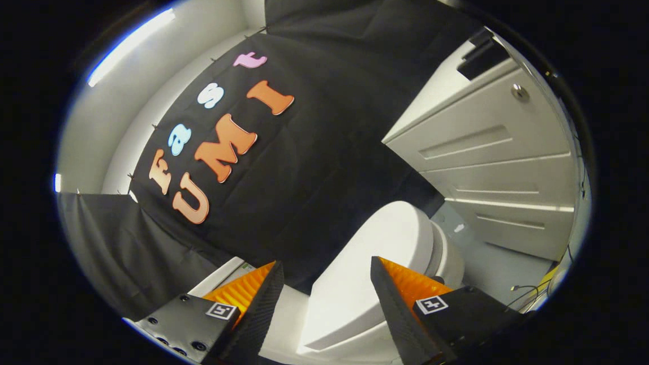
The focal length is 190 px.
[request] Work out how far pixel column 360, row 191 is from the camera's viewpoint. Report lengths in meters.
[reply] 1.040
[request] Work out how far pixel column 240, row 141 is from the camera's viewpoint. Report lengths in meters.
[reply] 1.000
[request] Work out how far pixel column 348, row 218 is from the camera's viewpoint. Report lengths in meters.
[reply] 1.058
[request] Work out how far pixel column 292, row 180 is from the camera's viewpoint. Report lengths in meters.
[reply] 1.028
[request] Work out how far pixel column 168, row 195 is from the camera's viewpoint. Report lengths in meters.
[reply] 1.019
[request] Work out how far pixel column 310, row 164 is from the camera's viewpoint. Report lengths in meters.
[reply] 1.022
